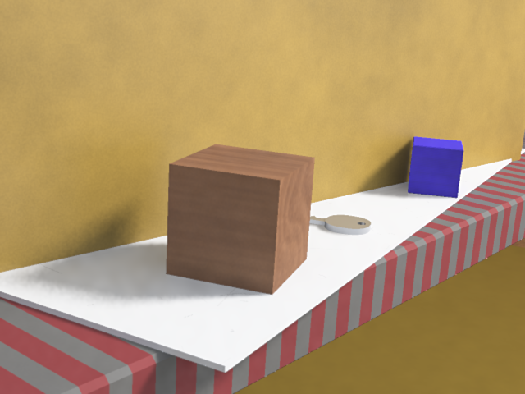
Question: Guess how far the key located at x=344, y=224 is from the lens. Answer in cm. Tell me briefly.
Answer: It's 34.9cm away.

Question: Guess how far pixel x=383, y=226 is from the lens. Answer in cm. Tell me briefly.
Answer: It's 36.0cm away.

Question: Guess how far the cube located at x=239, y=217 is from the lens. Answer in cm. Tell me briefly.
Answer: It's 27.0cm away.

Question: Guess how far pixel x=149, y=135 is from the lens. Answer in cm. Tell me briefly.
Answer: It's 31.0cm away.

Question: Guess how far the block located at x=435, y=167 is from the lens. Answer in cm. Tell me briefly.
Answer: It's 41.5cm away.

Question: Guess how far pixel x=267, y=327 is from the lens. Answer in cm. Tell me briefly.
Answer: It's 24.7cm away.

Question: I'd like to know the distance between the block located at x=435, y=167 and the cube located at x=239, y=217. Answer in cm. Tell me briefly.
Answer: About 17.8cm apart.

